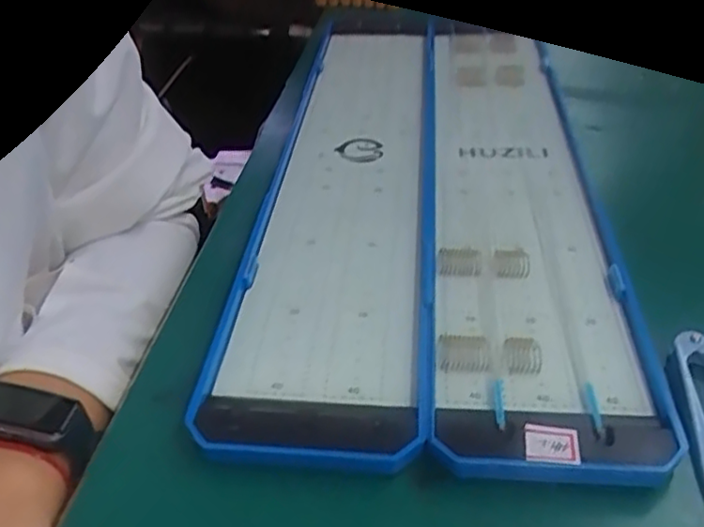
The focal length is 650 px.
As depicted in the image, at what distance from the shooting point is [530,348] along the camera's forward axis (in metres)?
0.263

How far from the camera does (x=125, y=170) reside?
33.4cm

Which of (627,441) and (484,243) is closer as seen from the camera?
(627,441)

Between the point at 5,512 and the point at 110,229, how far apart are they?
0.171 meters

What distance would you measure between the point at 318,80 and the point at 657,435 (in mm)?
376

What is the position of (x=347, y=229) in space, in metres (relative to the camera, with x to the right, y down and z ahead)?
(-0.002, -0.018, 0.347)

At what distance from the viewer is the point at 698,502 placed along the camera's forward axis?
220mm

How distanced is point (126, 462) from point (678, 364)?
22.3cm

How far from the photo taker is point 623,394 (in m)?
0.245

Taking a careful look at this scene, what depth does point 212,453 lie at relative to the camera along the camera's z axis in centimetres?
23.4

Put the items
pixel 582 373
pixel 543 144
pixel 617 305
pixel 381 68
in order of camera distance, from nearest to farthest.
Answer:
pixel 582 373
pixel 617 305
pixel 543 144
pixel 381 68

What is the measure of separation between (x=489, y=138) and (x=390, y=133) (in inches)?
2.58

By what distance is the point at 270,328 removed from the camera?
29.2cm

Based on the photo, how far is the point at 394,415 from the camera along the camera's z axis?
247 millimetres

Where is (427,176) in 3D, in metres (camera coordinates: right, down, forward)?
(0.045, -0.052, 0.391)

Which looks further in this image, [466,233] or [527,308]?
[466,233]

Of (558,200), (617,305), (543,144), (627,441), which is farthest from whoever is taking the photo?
(543,144)

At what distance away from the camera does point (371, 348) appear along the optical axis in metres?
0.278

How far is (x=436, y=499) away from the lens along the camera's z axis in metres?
0.226

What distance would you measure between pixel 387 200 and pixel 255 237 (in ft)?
0.268

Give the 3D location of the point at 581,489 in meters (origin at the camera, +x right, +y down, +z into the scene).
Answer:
(0.078, 0.077, 0.221)

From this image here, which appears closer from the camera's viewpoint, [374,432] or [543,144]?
[374,432]

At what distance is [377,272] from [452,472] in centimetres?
11.7
